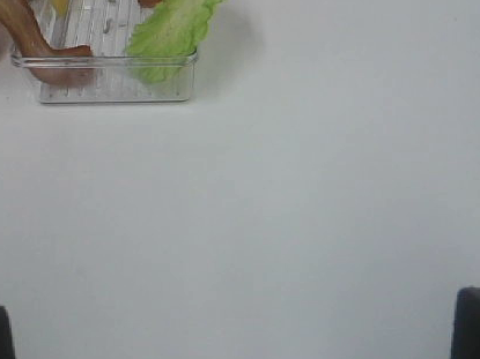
(1) Going 20 centimetres along the direction the fingers point: short of the lettuce at (181, 12) still?
Solution: yes
(2) In the gripper's frame, what's the up/down move from the current aim to the lettuce at (181, 12)? Answer in cm.
Solution: I'd say 3.9 centimetres up.
(3) Sideways move to line up with the lettuce at (181, 12), please. Answer in cm.
Solution: About 2.6 centimetres left, I think.
